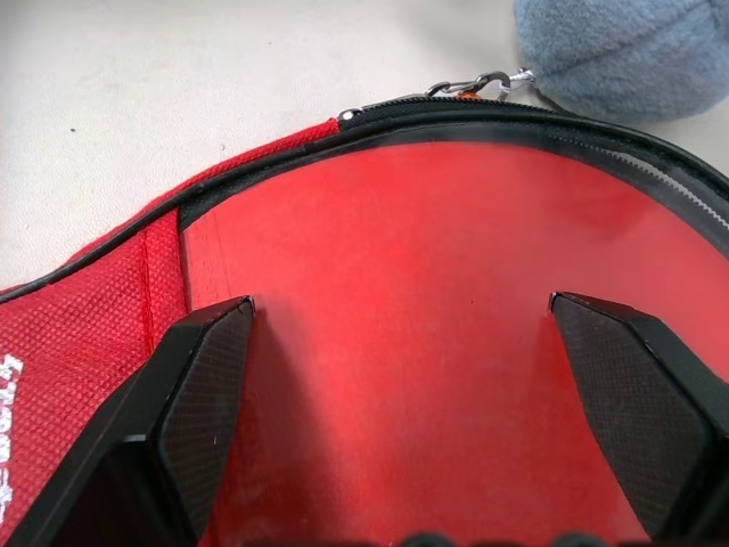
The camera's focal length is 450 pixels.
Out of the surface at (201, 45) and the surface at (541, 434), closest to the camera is the surface at (541, 434).
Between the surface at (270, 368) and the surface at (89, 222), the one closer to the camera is the surface at (270, 368).
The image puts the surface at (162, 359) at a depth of 69 mm.
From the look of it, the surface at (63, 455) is 80 mm from the camera.
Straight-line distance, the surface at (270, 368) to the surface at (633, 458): 70 mm.
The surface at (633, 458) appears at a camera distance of 72 mm.
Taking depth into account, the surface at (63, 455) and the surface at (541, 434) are 93 mm apart.
